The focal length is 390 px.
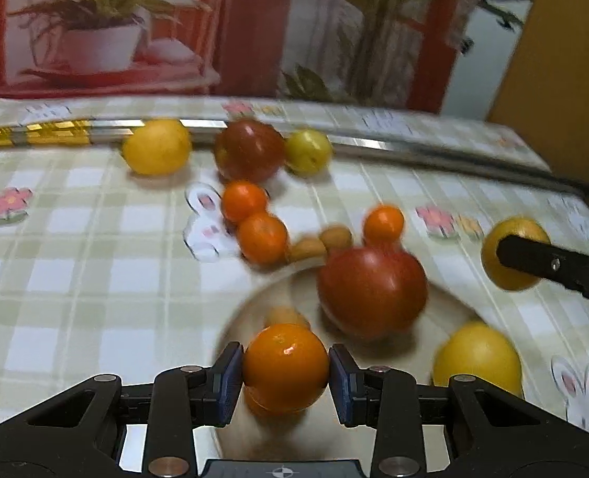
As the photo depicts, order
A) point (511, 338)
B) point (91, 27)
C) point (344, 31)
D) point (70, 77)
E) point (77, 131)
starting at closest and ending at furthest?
point (511, 338) < point (77, 131) < point (91, 27) < point (70, 77) < point (344, 31)

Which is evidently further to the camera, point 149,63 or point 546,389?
point 149,63

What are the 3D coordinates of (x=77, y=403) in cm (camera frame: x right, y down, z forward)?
(-5.4, 4.1, 8.0)

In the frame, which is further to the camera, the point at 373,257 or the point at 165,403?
the point at 373,257

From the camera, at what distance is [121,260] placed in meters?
0.266

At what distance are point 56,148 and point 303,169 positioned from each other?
267 millimetres

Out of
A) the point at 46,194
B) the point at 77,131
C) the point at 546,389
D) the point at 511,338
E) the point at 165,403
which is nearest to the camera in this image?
the point at 165,403

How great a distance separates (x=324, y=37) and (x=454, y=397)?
2.346 feet

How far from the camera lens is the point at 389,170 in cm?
42.9

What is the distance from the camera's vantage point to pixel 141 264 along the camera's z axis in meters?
0.268

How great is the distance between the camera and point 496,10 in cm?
81.6

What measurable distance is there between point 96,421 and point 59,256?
23.2cm

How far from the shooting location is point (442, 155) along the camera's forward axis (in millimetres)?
440

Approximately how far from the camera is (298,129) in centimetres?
37.2

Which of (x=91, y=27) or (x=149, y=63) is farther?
(x=149, y=63)

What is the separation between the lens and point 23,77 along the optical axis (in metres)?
0.537

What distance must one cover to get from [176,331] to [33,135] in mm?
294

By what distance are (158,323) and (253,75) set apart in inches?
23.00

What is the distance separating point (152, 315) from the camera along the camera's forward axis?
0.783ft

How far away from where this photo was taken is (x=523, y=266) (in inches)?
7.01

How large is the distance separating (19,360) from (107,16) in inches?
22.81

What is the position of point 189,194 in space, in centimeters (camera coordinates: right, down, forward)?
(-9.2, -4.0, 33.5)

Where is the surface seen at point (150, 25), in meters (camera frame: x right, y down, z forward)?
(-0.242, -0.369, 0.563)
